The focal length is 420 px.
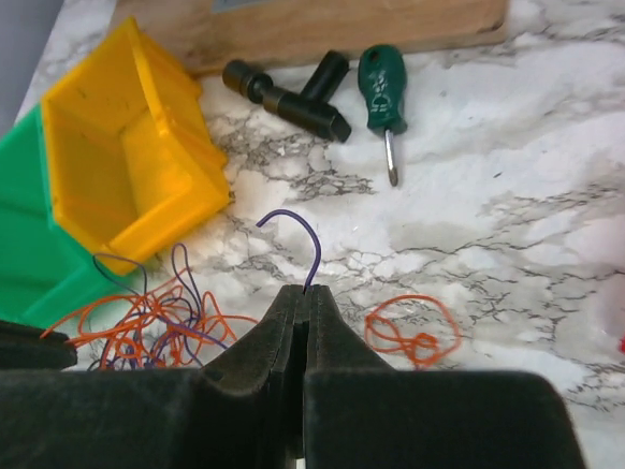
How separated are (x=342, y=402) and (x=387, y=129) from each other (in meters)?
0.272

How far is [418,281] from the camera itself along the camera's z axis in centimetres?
26.2

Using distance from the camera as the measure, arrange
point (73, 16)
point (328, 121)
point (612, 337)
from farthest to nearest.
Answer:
point (73, 16), point (328, 121), point (612, 337)

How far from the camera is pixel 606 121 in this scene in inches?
9.18

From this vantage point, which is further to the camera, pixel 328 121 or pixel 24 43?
pixel 24 43

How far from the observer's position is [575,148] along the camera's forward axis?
0.238 metres

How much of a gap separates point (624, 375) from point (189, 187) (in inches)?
11.47

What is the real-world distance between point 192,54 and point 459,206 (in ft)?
0.983

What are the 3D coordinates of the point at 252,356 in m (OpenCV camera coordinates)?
(-0.012, 0.024, 0.084)

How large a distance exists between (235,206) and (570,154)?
0.792 feet

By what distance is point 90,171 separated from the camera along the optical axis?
37.8 centimetres

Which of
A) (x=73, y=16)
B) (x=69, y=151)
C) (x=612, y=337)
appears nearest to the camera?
(x=612, y=337)

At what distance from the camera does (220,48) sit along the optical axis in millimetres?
392

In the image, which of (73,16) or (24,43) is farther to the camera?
(24,43)

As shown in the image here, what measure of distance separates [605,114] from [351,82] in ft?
0.559

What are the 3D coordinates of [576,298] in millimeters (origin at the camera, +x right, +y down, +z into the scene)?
(140, 34, 218)

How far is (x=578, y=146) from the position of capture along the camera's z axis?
23.7 cm

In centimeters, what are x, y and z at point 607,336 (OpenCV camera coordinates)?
(15.0, 5.2, 20.7)

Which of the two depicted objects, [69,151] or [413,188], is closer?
[413,188]

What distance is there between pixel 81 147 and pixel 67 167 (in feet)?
0.128

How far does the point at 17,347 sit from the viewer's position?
0.210 meters

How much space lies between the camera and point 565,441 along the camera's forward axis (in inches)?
1.17

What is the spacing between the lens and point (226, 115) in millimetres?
384
